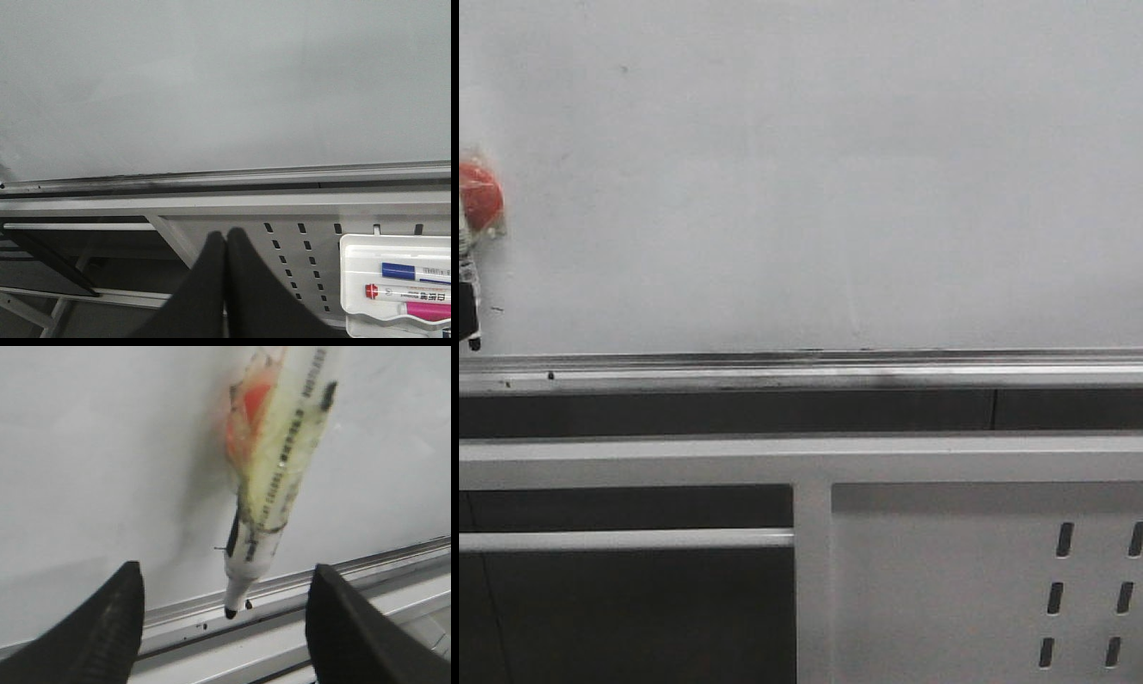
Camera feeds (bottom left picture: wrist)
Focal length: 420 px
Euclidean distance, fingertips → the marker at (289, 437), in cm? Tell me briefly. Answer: Distance from the claw tips to the marker at (289, 437) is estimated at 4.7 cm.
